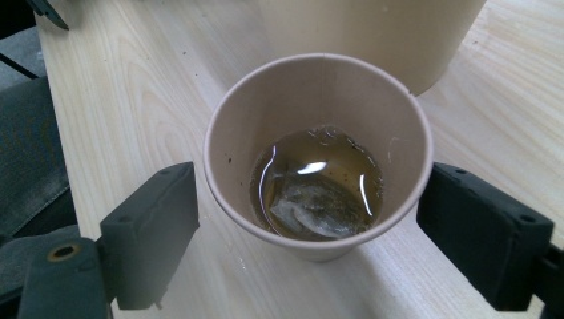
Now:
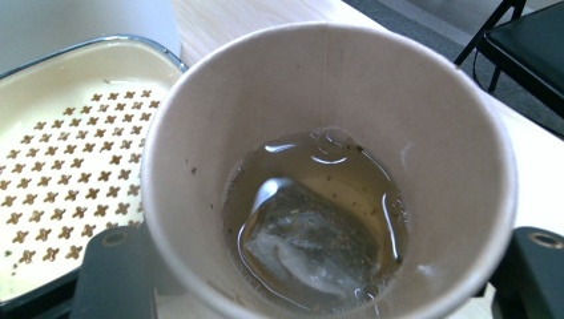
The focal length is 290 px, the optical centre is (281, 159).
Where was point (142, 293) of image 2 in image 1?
on the gripper
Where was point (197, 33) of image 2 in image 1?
out of view
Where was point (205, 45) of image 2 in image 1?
out of view
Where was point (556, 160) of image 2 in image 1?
out of view
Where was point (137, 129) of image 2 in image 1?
out of view
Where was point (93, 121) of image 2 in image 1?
out of view
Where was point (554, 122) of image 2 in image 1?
out of view
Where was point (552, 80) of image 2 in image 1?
out of view
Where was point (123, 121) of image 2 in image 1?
out of view
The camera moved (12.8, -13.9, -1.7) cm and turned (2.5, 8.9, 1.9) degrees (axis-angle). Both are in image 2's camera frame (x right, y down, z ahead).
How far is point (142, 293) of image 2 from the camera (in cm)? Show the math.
In image 1: it moves with the camera, so can't triangulate
Depth ≈ 5.2 cm
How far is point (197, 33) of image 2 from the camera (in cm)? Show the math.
In image 1: out of view, so can't triangulate
Depth ≈ 39.5 cm
